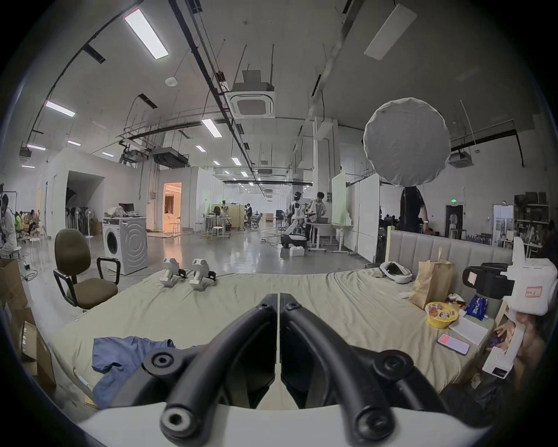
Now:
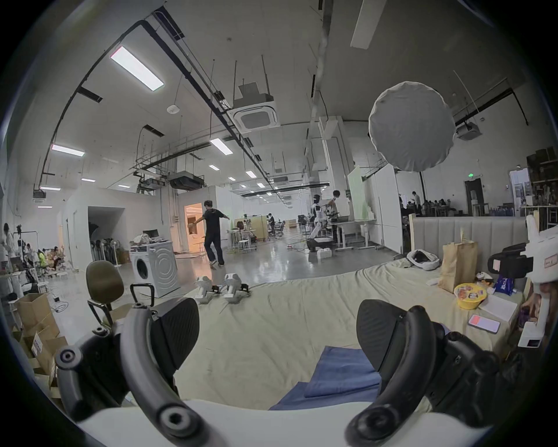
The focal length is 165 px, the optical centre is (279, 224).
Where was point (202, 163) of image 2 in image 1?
[190, 142]
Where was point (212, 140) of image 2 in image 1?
[203, 120]
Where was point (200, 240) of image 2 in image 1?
[174, 220]
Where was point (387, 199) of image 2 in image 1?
[367, 208]
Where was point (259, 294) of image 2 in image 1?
[226, 283]
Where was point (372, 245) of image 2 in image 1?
[345, 250]
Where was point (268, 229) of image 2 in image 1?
[245, 219]
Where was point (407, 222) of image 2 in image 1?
[383, 234]
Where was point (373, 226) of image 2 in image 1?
[349, 232]
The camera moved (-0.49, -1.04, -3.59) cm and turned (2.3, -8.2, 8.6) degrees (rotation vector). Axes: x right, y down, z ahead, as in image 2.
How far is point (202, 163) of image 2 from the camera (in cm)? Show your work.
Match in image 1: (190, 142)
Lens distortion: too large to triangulate
Estimated depth ≈ 709.5 cm
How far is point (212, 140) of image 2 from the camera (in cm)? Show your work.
Match in image 1: (203, 120)
Lens distortion: too large to triangulate
Estimated depth ≈ 397.6 cm
